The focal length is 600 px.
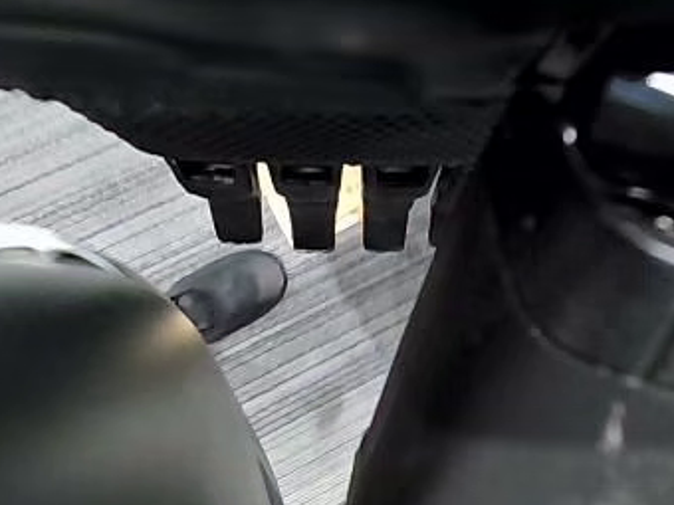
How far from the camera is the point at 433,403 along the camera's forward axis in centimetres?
6.1

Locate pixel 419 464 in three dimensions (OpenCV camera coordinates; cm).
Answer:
(0.9, 2.3, 6.2)

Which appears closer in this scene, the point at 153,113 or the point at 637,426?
the point at 637,426

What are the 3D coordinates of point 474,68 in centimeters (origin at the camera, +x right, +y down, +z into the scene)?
(1.3, -1.7, 5.8)

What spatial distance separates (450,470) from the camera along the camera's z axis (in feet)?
0.193

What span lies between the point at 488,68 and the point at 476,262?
0.018 metres

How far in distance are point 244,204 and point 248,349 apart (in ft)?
1.584

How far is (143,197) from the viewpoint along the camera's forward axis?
1.986 feet

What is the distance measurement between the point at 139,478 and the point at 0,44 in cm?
5.5

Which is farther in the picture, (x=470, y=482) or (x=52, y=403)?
(x=52, y=403)

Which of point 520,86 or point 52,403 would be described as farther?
point 52,403

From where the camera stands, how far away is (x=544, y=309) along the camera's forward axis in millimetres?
50

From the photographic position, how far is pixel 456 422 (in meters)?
0.058

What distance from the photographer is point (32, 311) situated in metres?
0.090

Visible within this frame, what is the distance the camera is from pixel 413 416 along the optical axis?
0.063 metres

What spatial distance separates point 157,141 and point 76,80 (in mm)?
19

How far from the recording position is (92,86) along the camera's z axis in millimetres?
69

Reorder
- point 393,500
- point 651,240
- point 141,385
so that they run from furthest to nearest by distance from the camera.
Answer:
point 141,385 > point 393,500 > point 651,240

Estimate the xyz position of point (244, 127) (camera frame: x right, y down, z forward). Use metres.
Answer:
(-0.011, -0.015, 0.079)

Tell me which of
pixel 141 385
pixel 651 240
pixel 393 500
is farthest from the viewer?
pixel 141 385

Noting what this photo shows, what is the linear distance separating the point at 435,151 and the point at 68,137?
1.926ft

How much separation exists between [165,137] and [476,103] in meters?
0.041

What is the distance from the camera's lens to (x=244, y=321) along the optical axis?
599mm
